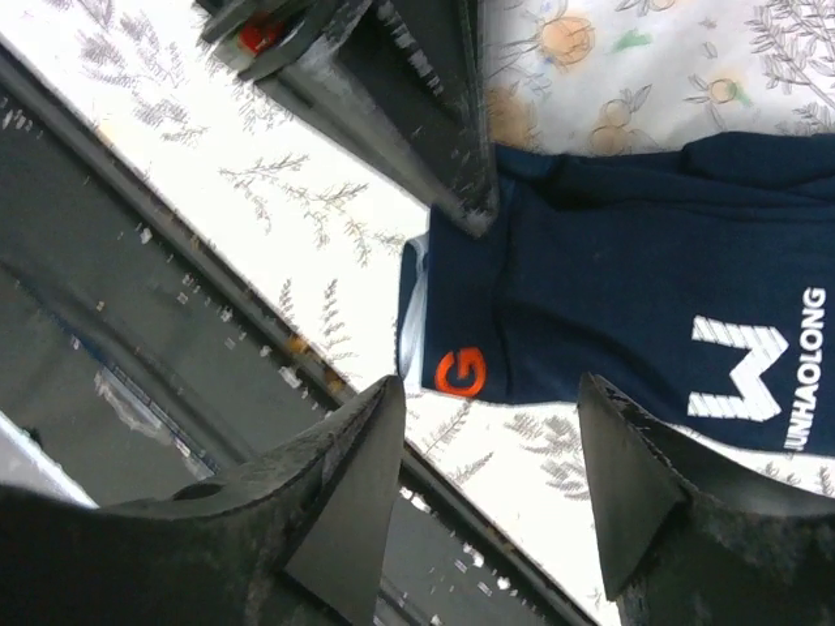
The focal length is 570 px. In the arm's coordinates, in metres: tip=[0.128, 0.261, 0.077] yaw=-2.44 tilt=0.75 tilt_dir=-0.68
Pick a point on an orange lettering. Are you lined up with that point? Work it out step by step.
Orange lettering: pixel (470, 364)
Spot straight below the gripper: (522, 345)
Offset right in the image ≈ -0.017 m
Offset up in the image ≈ -0.005 m
Image right, in the arm's axes = (cos(yaw), sin(yaw)) = (cos(-2.44), sin(-2.44)) = (-0.764, -0.645)
Image up, in the arm's axes = (-sin(yaw), cos(yaw)) = (0.645, -0.764)
Move = offset right × image right + offset up × image up = -0.017 × (-0.764, -0.645) + (-0.005) × (0.645, -0.764) = (0.010, 0.015) m
Target = tip + move = (0.128, 0.261) + (0.010, 0.015) = (0.138, 0.276) m
Distance to move = √(0.010² + 0.015²) = 0.018 m
Lined up (within 0.02 m)? 0.018 < 0.02, so yes
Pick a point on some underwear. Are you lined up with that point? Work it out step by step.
Underwear: pixel (786, 279)
Spot straight below the gripper: (522, 345)
Offset right in the image ≈ 0.092 m
Offset up in the image ≈ 0.025 m
Image right, in the arm's axes = (cos(yaw), sin(yaw)) = (cos(-2.44), sin(-2.44)) = (-0.764, -0.645)
Image up, in the arm's axes = (-sin(yaw), cos(yaw)) = (0.645, -0.764)
Move = offset right × image right + offset up × image up = 0.092 × (-0.764, -0.645) + 0.025 × (0.645, -0.764) = (-0.054, -0.078) m
Target = tip + move = (0.128, 0.261) + (-0.054, -0.078) = (0.074, 0.183) m
Distance to move = √((-0.054)² + (-0.078)²) = 0.095 m
Lined up (within 0.02 m)? 0.095 ≥ 0.02, so no
